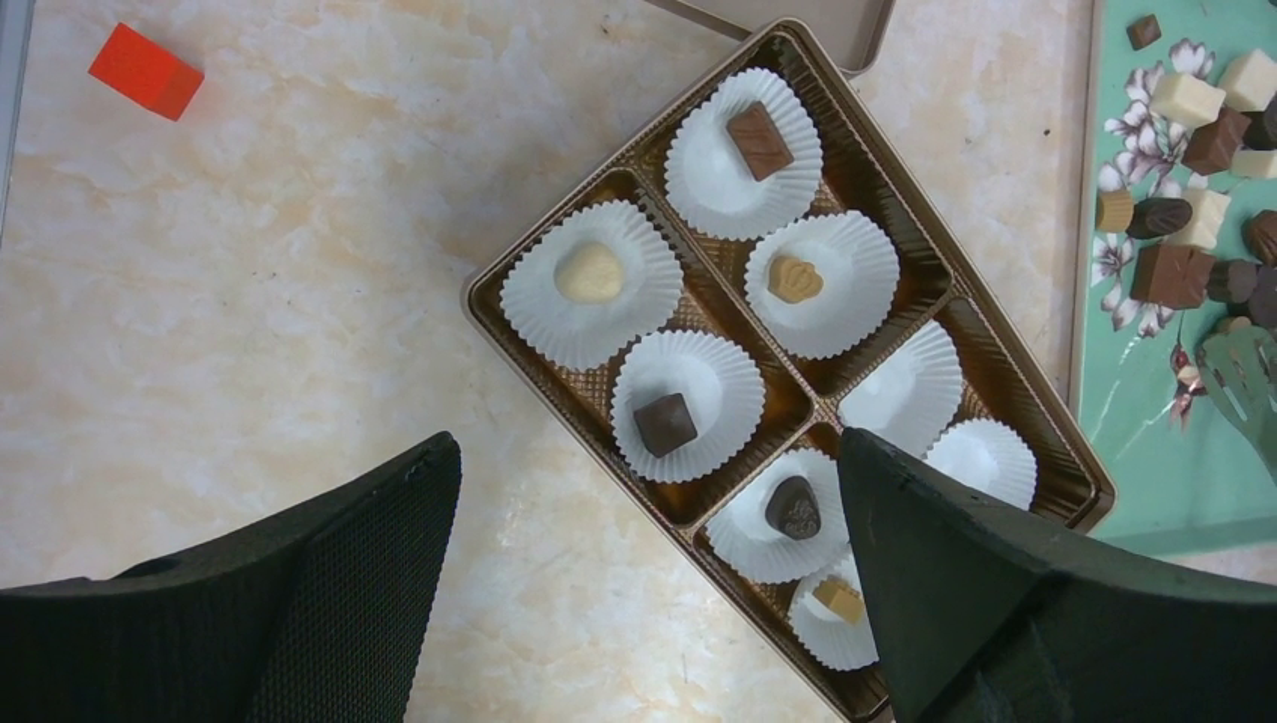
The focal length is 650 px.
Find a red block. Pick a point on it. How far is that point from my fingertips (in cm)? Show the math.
Where the fingertips would meet: at (649, 446), depth ≈ 14.9 cm
Red block: at (134, 67), depth ≈ 26.7 cm
Forward = object depth - fingertip depth = 26.7 - 14.9 = 11.8 cm
Right of the fingertips ≈ -21.3 cm
Down from the fingertips ≈ -14.2 cm
Total distance = √(forward² + right² + down²) = √(11.8² + (-21.3)² + (-14.2)²) = 28.2 cm
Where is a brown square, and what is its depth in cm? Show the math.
Position in the image: (1172, 267)
Edges: (1137, 267), (1206, 283)
Span in pixels = √((1206 - 1137)² + (283 - 267)²) = 71 px
Real span ≈ 4.4 cm
Distance from the camera = focal length · real span / span in pixels = 650 · 4.4 / 71 = 40.3 cm
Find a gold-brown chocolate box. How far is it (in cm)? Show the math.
Position in the image: (871, 187)
Edges: (653, 520), (961, 250)
Span in pixels = √((961 - 653)² + (520 - 250)²) = 410 px
Real span ≈ 20.1 cm
Distance from the camera = focal length · real span / span in pixels = 650 · 20.1 / 410 = 31.9 cm
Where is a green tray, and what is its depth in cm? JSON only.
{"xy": [1194, 505], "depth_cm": 44.0}
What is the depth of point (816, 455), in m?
0.35
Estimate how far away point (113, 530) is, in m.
0.31
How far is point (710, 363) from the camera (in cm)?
33.7
